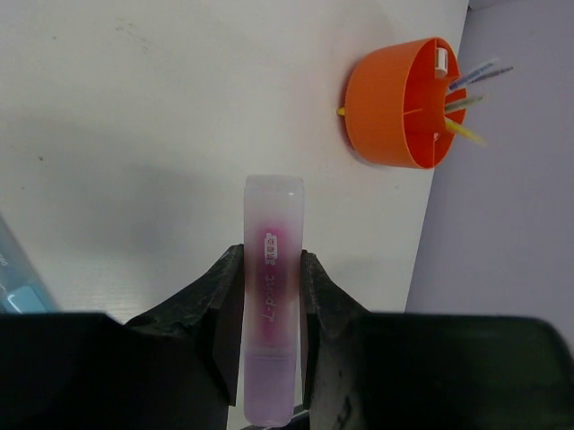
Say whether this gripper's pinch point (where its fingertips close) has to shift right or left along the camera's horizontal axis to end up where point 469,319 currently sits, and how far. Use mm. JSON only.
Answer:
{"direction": "right", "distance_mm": 24}

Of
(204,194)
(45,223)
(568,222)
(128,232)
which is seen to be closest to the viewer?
(45,223)

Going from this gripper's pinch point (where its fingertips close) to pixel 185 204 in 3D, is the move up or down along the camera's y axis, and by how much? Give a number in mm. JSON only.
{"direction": "up", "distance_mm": 29}

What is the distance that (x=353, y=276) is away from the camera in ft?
1.72

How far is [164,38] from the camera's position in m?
0.28

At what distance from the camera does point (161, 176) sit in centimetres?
29.7

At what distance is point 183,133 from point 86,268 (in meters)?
0.13

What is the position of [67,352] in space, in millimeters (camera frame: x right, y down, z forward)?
(-22, 13, 35)

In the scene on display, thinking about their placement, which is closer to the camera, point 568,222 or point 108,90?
point 108,90

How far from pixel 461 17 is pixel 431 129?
0.38 m

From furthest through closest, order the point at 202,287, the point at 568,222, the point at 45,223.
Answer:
the point at 568,222 > the point at 45,223 > the point at 202,287

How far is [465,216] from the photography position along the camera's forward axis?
0.66 meters

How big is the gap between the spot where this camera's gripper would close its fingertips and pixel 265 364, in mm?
47

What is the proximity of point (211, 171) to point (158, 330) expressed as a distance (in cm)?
27.7

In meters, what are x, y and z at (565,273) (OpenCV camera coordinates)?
(0.437, 0.087, 0.546)

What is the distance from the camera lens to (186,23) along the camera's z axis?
0.951ft

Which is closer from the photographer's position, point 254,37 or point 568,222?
point 254,37

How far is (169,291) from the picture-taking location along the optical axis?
0.32 metres

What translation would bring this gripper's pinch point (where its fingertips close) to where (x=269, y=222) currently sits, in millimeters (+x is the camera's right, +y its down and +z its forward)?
(-1, -15, -16)

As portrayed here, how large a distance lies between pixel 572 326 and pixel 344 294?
0.63 meters

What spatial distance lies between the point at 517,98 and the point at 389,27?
29.3cm

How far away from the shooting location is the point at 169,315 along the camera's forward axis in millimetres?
77

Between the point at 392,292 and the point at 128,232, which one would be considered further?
the point at 392,292

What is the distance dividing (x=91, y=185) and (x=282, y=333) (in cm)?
19.8

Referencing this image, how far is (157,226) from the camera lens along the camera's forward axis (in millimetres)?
302

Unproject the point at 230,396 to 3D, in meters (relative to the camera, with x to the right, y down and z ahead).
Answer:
(-0.017, 0.054, 0.106)

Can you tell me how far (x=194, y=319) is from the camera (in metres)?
0.07
